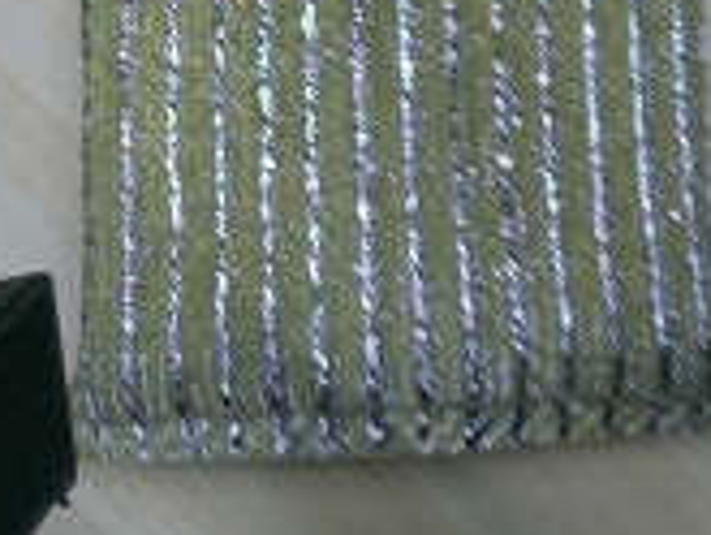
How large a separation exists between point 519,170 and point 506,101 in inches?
0.43

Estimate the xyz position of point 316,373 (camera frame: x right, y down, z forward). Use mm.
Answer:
(-5, 15, 135)

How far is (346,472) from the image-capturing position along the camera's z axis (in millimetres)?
137

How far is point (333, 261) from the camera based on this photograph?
5.48 inches

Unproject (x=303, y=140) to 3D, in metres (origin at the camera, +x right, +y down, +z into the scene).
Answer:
(-0.007, -0.019, 0.142)

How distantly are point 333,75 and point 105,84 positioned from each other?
0.112ft

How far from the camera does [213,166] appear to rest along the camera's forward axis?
0.465 feet

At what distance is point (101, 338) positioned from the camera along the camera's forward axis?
0.454ft

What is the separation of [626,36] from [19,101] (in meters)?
0.093

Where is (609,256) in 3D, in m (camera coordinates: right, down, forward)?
(0.038, -0.002, 0.136)

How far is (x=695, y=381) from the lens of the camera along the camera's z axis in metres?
0.132

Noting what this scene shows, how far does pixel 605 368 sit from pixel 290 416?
45mm

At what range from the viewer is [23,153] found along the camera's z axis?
0.473 feet

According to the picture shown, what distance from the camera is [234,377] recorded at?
0.445ft

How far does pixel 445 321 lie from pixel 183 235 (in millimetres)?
41

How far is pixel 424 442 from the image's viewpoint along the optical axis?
133 mm

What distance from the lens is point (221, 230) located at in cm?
14.1
